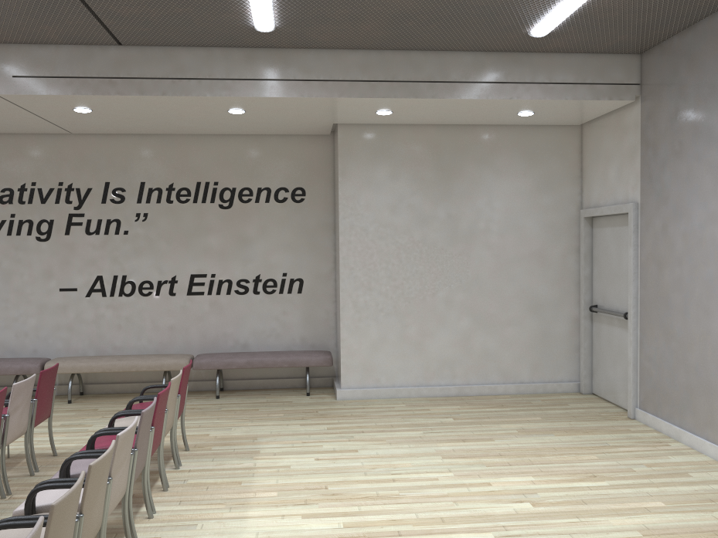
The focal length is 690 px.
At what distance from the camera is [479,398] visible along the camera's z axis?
870cm

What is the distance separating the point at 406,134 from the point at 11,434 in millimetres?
5589

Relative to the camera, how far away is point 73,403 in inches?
344

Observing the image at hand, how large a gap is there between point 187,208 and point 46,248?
6.35 feet

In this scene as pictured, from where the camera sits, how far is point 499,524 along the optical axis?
15.6ft

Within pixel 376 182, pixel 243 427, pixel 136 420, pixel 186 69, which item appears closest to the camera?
pixel 136 420

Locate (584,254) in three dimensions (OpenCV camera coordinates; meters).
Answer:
(2.91, -0.19, 8.81)

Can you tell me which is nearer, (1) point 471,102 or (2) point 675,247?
(2) point 675,247

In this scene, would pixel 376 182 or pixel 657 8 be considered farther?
pixel 376 182

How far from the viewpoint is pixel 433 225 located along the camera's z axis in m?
8.81

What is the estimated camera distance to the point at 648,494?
5.30 meters

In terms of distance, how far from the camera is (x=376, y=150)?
8.72 metres

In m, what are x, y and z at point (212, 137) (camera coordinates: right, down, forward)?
(-2.00, -1.80, 9.36)

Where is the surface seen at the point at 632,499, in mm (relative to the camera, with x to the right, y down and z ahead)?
(2088, 1758, 5203)

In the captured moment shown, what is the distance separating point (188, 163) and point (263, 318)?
2351 mm

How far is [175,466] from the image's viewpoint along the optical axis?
6045 mm

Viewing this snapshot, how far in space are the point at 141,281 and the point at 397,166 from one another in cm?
380

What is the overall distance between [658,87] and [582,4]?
1803 mm

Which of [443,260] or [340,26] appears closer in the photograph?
[340,26]

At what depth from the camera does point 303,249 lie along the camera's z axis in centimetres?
953

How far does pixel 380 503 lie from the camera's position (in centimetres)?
518

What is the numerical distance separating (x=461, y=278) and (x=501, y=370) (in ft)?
4.39

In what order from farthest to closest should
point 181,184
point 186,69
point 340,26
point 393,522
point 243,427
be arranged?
point 181,184 → point 243,427 → point 186,69 → point 340,26 → point 393,522
